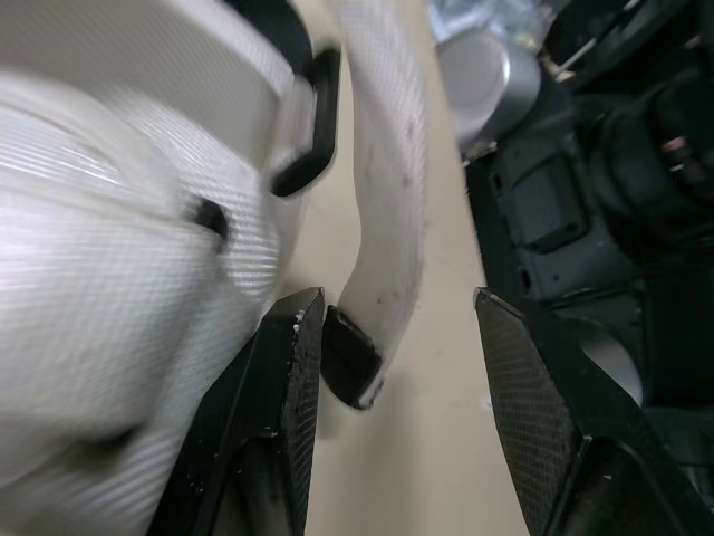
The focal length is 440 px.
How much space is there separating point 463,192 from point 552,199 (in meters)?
0.161

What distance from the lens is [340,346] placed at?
8.7cm

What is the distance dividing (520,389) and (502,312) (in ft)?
0.049

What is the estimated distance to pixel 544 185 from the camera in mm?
283

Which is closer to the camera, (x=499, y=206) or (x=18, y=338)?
(x=18, y=338)

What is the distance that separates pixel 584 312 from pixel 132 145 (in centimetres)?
29.8

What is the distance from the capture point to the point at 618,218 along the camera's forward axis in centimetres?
25.2

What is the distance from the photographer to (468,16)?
0.942m

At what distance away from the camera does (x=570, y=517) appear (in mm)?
62

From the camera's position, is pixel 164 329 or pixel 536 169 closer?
pixel 164 329

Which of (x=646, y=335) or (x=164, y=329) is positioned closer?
(x=164, y=329)

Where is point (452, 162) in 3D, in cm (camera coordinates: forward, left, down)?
(14.5, -3.1, -3.5)

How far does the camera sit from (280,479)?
6.1 cm

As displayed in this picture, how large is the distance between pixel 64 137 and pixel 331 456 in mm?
84

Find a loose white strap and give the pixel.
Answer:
[389, 222]

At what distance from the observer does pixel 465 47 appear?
0.314 meters

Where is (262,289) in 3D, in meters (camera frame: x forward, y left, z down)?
(0.083, 0.018, 0.004)

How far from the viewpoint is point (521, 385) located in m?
0.075
